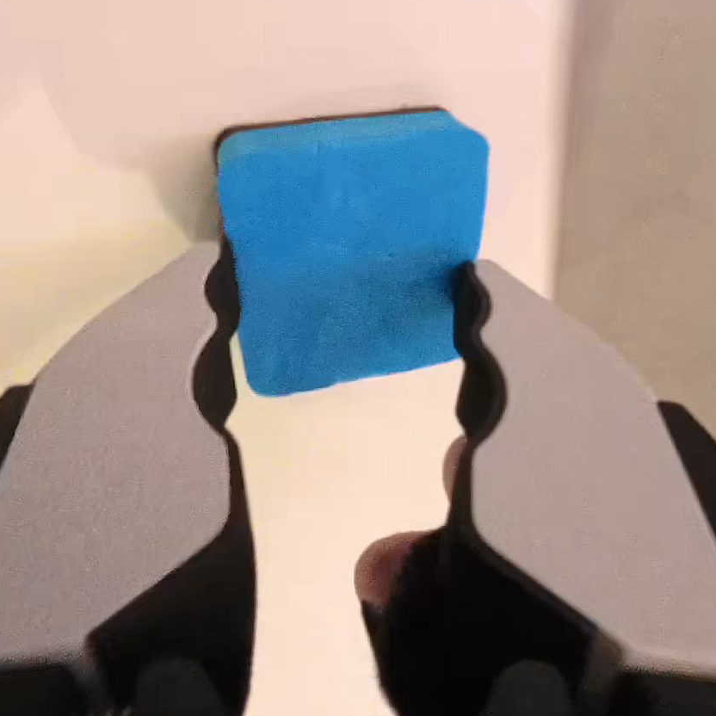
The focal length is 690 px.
Input: Please tell me the depth of the spot at column 184, row 681 as seen from the camera. Answer in a sentence.
Output: Its depth is about 2.4 inches.
Input: How far does the spot at column 537, row 231 lie from the point of view of this shot? Tell me briefly.
Output: Looks like 6.4 inches.
Input: How far back from the lens is the spot at column 441, row 572? Tell me briefly.
Output: 3.5 inches from the camera.
Input: From the camera, how far is the spot at column 689, row 209? Tell me briefly.
Output: Approximately 6.7 inches.
